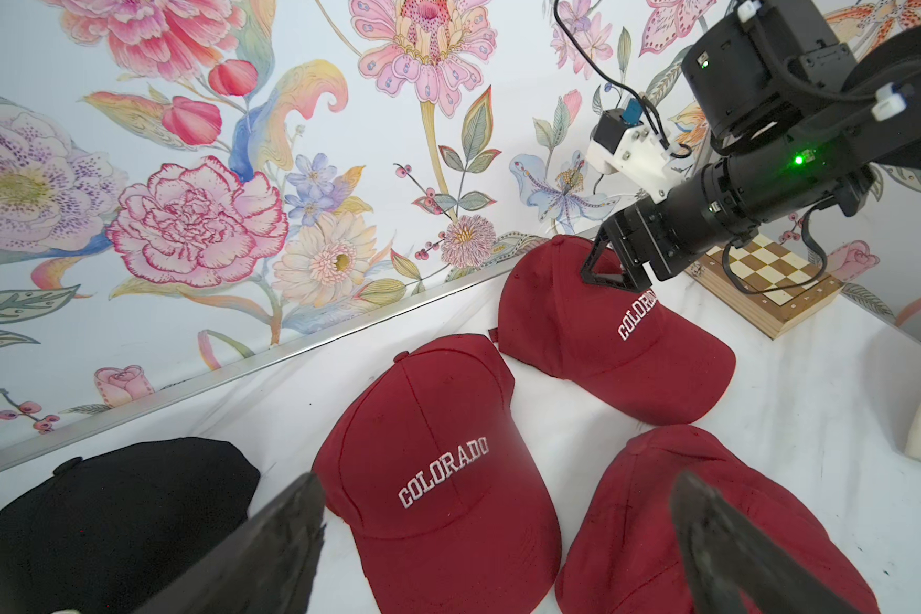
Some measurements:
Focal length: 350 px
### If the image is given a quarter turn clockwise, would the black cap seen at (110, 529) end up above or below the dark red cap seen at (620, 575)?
above

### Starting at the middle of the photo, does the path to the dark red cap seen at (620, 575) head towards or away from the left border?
away from

